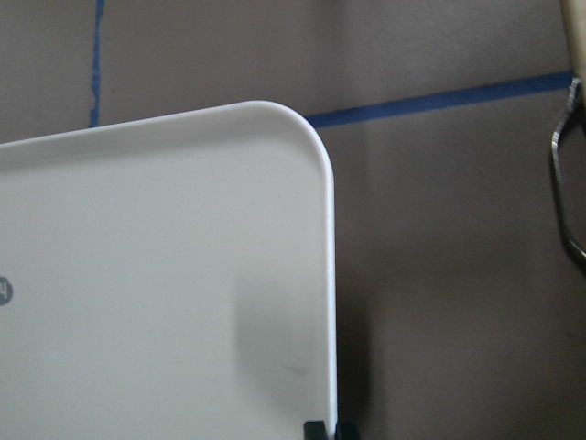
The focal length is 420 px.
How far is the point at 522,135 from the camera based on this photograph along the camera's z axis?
0.25m

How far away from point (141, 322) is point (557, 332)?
0.727 feet

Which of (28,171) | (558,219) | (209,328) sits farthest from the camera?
(28,171)

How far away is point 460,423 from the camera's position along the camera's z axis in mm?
241

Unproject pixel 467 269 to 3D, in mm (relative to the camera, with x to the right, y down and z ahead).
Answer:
(102, 30, 250)

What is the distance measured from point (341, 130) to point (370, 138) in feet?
0.07

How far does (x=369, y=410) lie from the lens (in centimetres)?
26.0

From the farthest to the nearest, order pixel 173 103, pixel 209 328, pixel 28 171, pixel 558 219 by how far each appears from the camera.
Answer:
1. pixel 173 103
2. pixel 28 171
3. pixel 558 219
4. pixel 209 328

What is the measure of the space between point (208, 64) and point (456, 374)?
11.11 inches

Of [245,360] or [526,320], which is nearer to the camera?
[245,360]

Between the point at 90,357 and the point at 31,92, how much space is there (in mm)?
306

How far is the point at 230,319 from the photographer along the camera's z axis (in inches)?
8.40

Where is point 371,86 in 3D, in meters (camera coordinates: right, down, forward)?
(0.052, -0.089, 0.284)

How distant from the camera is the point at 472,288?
248 millimetres

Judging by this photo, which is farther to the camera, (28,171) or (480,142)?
(28,171)

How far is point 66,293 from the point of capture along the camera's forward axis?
23.6 centimetres

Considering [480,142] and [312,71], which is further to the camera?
[312,71]

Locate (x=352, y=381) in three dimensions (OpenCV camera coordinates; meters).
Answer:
(0.036, 0.102, 0.265)

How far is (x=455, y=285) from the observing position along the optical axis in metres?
0.25

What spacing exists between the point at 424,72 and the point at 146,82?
0.739 feet

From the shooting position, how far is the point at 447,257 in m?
0.26

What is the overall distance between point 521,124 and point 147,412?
26.0 cm

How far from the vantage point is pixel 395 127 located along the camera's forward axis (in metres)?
0.28
